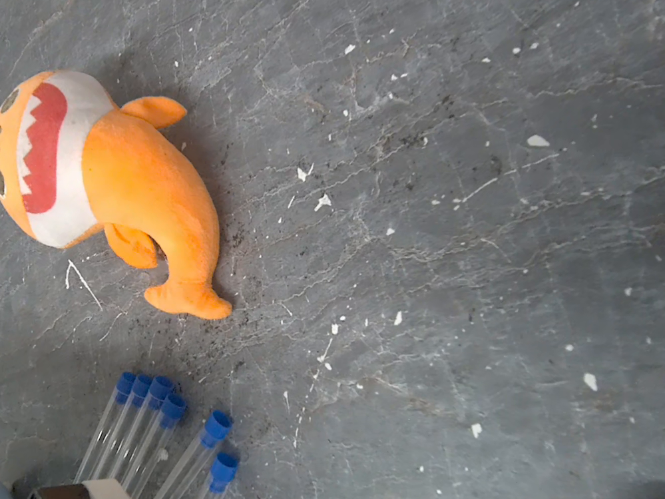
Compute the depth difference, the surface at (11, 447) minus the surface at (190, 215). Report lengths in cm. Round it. about 9 centimeters
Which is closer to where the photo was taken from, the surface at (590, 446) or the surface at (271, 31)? the surface at (590, 446)
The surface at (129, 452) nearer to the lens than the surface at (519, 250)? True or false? false
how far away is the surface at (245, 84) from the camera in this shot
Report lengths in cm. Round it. about 32 centimeters
